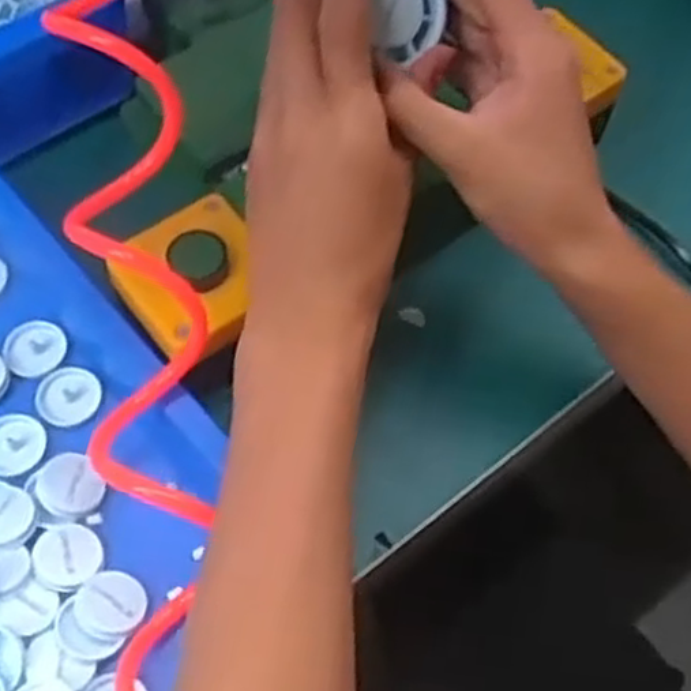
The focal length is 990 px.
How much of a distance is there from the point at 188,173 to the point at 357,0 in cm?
15.1

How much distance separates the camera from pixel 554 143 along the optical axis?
16.13 inches

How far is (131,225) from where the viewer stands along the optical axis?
49.9cm

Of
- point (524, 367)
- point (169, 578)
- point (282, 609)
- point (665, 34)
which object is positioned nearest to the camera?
point (282, 609)

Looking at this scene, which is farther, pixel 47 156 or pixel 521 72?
pixel 47 156

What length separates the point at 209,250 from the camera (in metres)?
0.464

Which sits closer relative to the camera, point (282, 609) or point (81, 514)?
point (282, 609)

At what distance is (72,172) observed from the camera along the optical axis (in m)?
0.581

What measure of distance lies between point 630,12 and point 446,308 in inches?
11.13

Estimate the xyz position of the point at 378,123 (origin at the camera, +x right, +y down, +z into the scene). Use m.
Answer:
(0.013, -0.088, 0.388)

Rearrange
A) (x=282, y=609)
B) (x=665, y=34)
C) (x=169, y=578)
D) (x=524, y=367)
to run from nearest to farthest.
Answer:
(x=282, y=609), (x=169, y=578), (x=524, y=367), (x=665, y=34)

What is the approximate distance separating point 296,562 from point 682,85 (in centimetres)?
46.4

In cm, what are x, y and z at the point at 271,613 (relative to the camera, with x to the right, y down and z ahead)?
(-2.8, 10.1, 37.4)

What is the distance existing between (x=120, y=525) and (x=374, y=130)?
8.55 inches

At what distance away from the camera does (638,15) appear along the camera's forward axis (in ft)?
2.204

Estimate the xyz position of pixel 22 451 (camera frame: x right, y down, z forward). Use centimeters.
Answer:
(-15.5, 5.1, 47.4)

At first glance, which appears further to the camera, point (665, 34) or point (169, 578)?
point (665, 34)

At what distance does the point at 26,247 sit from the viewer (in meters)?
0.516

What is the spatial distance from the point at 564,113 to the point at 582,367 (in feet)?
0.510

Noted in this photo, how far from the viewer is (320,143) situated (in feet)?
1.288

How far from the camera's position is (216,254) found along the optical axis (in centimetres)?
46.4

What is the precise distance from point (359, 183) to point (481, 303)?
0.163 m

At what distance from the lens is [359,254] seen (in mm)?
404
